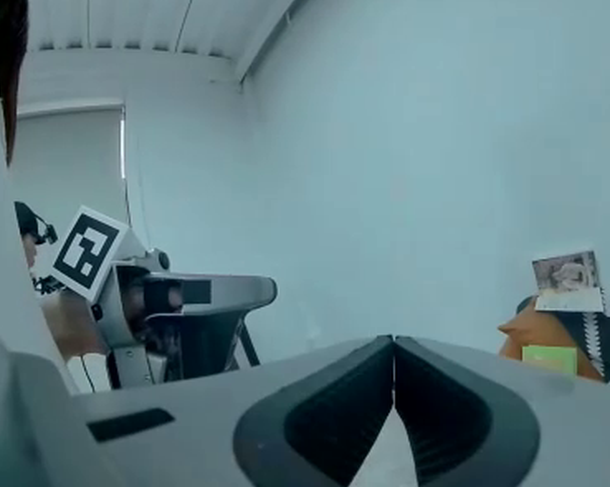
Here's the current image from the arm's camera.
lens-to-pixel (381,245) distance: 1.23 meters
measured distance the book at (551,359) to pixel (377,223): 0.95 meters
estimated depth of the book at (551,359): 0.42 meters
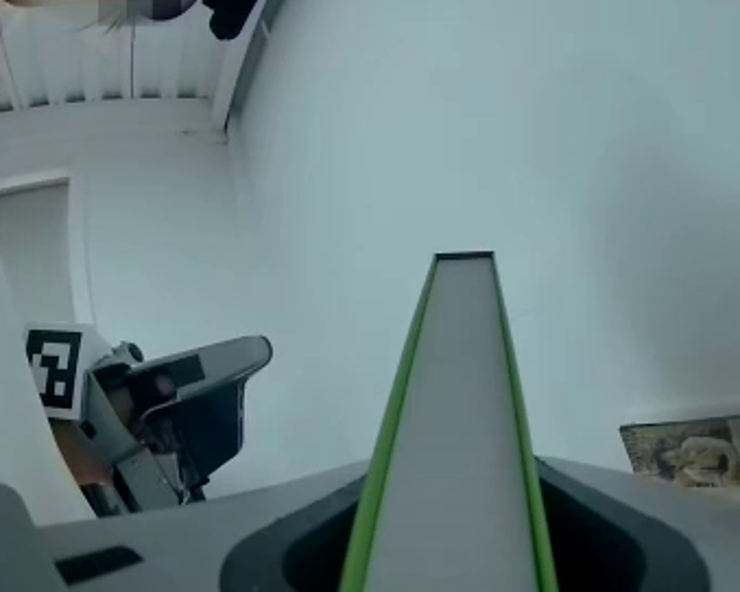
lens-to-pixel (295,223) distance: 1.45 meters
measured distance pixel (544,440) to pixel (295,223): 1.26 meters
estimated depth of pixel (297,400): 1.88 meters
